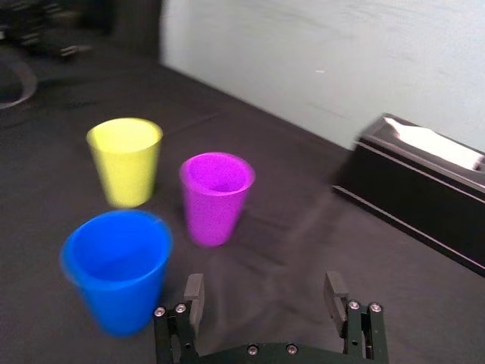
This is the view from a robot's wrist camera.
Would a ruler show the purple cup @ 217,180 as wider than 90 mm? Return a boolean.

False

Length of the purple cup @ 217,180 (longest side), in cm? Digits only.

9.5

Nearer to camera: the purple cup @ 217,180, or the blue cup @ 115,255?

blue cup

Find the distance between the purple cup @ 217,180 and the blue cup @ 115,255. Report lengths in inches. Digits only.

5.0

